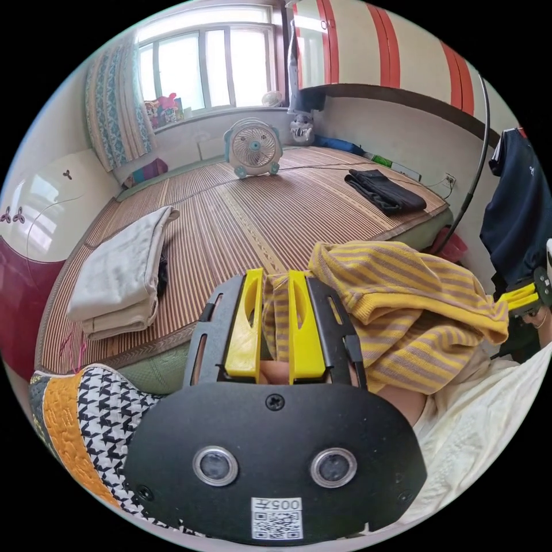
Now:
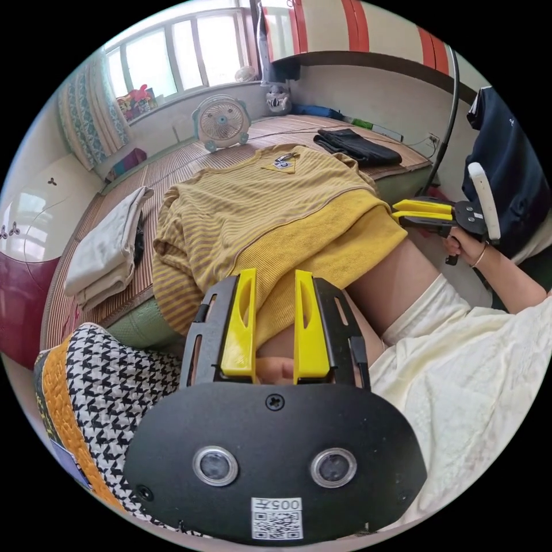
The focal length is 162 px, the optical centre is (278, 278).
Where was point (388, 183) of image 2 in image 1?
[417, 232]
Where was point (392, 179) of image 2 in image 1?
[420, 227]
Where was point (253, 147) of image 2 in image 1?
[283, 179]
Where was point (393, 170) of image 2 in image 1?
[420, 218]
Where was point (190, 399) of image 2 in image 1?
on the gripper
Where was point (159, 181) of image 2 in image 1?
[183, 200]
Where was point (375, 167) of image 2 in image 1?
[404, 215]
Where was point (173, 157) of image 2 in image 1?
[198, 176]
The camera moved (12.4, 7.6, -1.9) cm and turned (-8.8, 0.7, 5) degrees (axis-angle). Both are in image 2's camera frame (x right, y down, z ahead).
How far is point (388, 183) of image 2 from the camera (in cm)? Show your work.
In image 1: (417, 232)
Lens distortion: too large to triangulate
Depth ~ 57.2 cm
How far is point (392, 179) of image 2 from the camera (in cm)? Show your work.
In image 1: (420, 227)
Lens distortion: too large to triangulate
Depth ~ 57.8 cm
